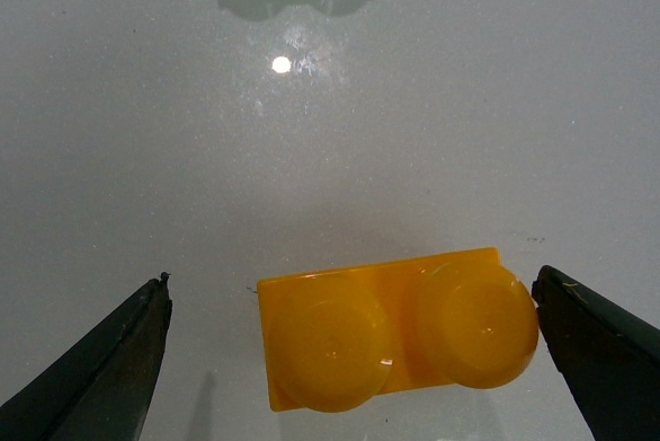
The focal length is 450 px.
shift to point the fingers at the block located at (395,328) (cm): right by 1.3; down by 1.0
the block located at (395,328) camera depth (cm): 10.0
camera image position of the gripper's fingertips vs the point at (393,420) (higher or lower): higher
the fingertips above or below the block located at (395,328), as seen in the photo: above
